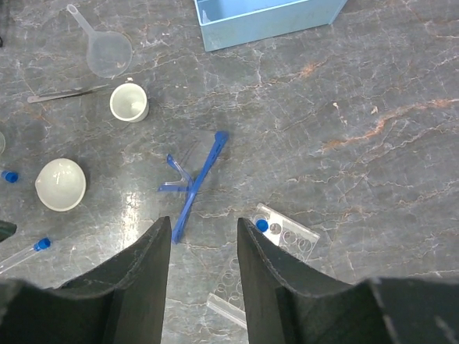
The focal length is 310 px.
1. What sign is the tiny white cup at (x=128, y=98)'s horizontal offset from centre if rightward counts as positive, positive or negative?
Negative
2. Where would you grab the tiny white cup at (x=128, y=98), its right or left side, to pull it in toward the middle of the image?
Right
